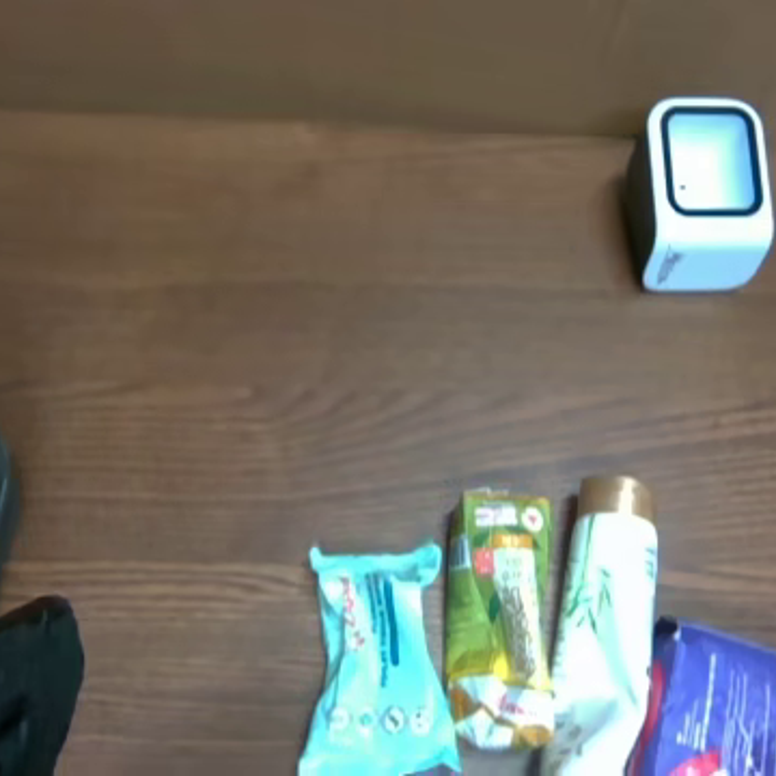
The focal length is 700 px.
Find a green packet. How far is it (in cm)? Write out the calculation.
Position in the image: (496, 615)
Opposite edges: (445, 621), (542, 621)
Apparent size = 542 − 445 = 97 px
Physical size ≈ 5.5 cm
Depth = focal length × physical size ÷ apparent size = 700 × 5.5 ÷ 97 = 39.7 cm
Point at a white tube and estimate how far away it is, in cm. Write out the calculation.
Position in the image: (600, 615)
Opposite edges: (557, 640), (649, 650)
Apparent size = √((649 − 557)² + (650 − 640)²) = 93 px
Physical size ≈ 5.0 cm
Depth = focal length × physical size ÷ apparent size = 700 × 5.0 ÷ 93 = 37.6 cm
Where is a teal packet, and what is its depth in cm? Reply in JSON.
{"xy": [380, 688], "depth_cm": 37.4}
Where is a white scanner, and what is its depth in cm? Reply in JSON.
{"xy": [705, 192], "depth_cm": 49.8}
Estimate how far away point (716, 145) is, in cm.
50.2
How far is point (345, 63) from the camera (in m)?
0.557
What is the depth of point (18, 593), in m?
0.407
